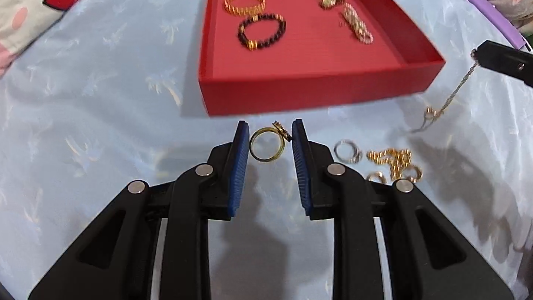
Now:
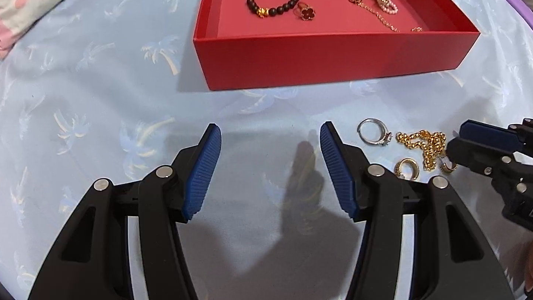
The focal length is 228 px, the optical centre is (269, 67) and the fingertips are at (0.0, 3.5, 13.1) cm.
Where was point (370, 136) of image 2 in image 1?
[344, 155]
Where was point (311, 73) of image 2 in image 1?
[295, 104]
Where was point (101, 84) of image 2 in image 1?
[110, 112]
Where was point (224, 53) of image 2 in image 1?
[223, 89]
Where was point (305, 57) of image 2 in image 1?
[290, 93]
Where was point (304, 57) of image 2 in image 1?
[289, 93]
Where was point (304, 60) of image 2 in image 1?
[289, 95]
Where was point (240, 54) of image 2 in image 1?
[237, 92]
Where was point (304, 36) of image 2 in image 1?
[289, 74]
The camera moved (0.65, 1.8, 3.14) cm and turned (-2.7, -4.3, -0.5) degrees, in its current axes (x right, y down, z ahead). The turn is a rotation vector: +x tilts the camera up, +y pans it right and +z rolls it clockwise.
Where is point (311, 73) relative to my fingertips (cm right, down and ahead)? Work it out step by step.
Same point in image 1: (295, 104)
Lens distortion: small
With the camera's turn undone = (295, 104) rotated by (2.7, 4.3, 0.5) degrees = (312, 94)
Disparity in y = 94 − 73 = 21 px
Pixels from centre = 94 − 67 = 27 px
Depth = (focal length × move down − pixels from centre × move ahead) / disparity = (228 × 1.8 − 27 × 3.14) / 21 = (410.4 − 84.78) / 21 = 325.62 / 21 = 15.5 cm
Right of the camera = (x − centre x) × depth / focal length = (311 − 269) × 15.5 / 228 = 2.9 cm
Down from the camera = (y − centre y) × depth / focal length = (73 − 67) × 15.5 / 228 = 0.4 cm
Offset = (right, down, depth) − fingertips = (2.9, 0.4, 15.5) − (0.0, 3.5, 13.1) = (2.9, -3.1, 2.4) cm
If I closed now, would that point be between the fingertips? no
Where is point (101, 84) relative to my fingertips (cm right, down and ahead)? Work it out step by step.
Same point in image 1: (110, 112)
Lens distortion: large, but it has little effect on this depth
With the camera's turn undone = (110, 112) rotated by (2.7, 4.3, 0.5) degrees = (135, 98)
Disparity in x = 135 − 101 = 34 px
Pixels from centre = 135 − 269 = -134 px
Depth = (focal length × move right − pixels from centre × move ahead) / disparity = (228 × 0.65 − (-134) × 3.14) / 34 = (148.2 − (-420.76)) / 34 = 568.96 / 34 = 16.7 cm
Right of the camera ≈ -15.3 cm
Down from the camera ≈ 1.6 cm
Offset = (right, down, depth) − fingertips = (-15.3, 1.6, 16.7) − (0.0, 3.5, 13.1) = (-15.3, -1.9, 3.6) cm
If I closed now, would that point be between the fingertips? no
